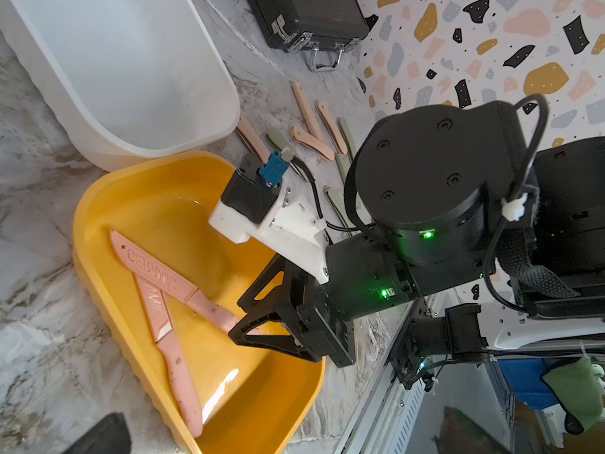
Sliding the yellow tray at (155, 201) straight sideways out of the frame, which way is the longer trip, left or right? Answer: right
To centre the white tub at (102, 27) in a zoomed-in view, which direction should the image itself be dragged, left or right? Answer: right
